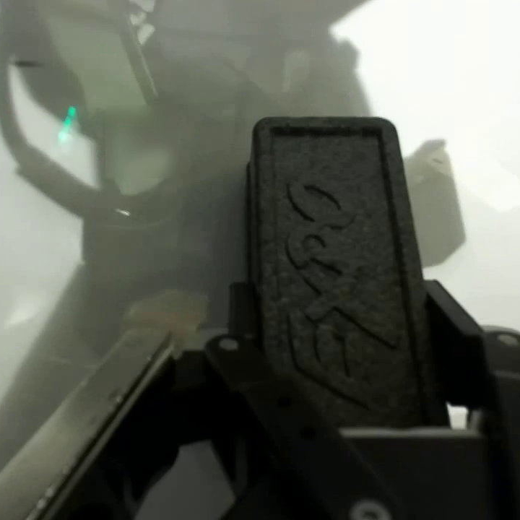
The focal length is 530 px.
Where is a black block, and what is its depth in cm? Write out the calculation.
Pixel: (333, 217)
Opposite edges: (255, 287), (420, 260)
Size in the image = sqrt((420 - 255)**2 + (287 - 260)**2) = 167 px
Real size ~ 5.1 cm
Depth = focal length * real size / size in the image = 530 * 5.1 / 167 = 16.2 cm
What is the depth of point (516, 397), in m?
0.096
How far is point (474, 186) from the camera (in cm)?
21.2
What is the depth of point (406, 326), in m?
0.152
